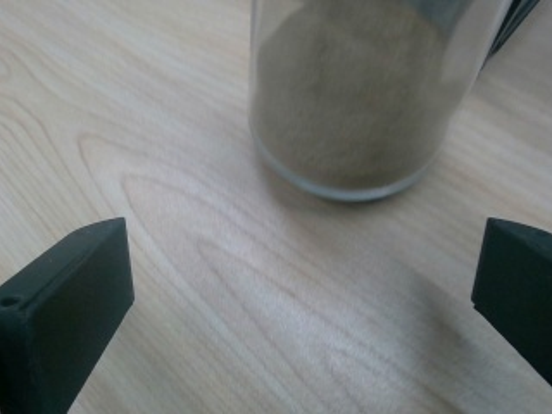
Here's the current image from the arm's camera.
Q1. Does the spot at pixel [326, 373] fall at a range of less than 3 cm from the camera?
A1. Nope.

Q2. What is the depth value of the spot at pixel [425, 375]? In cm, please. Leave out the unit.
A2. 8.2

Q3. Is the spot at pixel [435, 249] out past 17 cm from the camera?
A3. Nope.

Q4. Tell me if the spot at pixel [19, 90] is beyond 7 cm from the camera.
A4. Yep.

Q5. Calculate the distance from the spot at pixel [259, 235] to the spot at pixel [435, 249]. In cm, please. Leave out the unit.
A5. 4.5

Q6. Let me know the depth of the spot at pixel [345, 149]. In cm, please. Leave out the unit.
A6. 8.1

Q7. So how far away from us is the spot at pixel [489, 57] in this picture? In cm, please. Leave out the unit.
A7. 12.8

